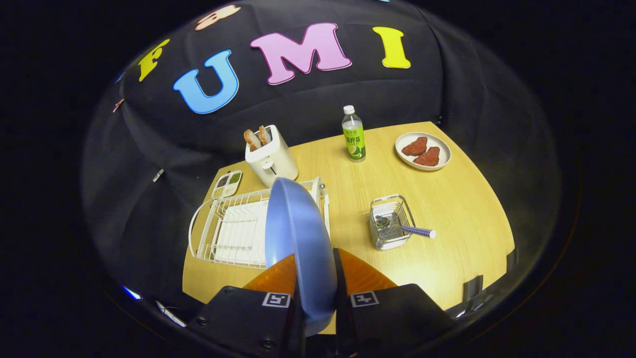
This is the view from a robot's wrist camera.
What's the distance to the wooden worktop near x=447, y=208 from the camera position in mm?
around 317 millimeters
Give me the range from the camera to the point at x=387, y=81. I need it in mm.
around 556 millimeters
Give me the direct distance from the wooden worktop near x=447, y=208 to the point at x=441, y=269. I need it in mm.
around 180 millimeters
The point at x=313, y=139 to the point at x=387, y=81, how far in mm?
around 475 millimeters
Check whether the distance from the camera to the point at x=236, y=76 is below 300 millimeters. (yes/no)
no
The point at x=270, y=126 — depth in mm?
around 568 millimeters
